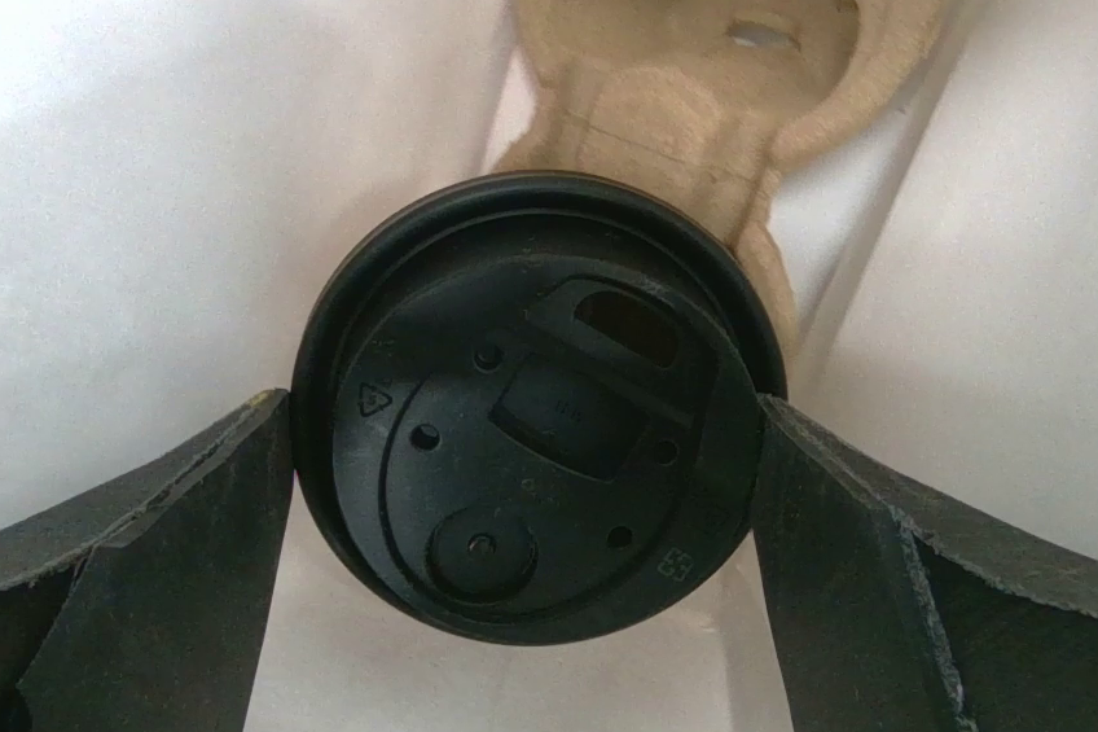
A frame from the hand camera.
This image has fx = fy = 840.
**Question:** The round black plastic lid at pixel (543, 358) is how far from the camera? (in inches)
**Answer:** About 5.3 inches

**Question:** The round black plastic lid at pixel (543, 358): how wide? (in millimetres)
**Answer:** About 78 millimetres

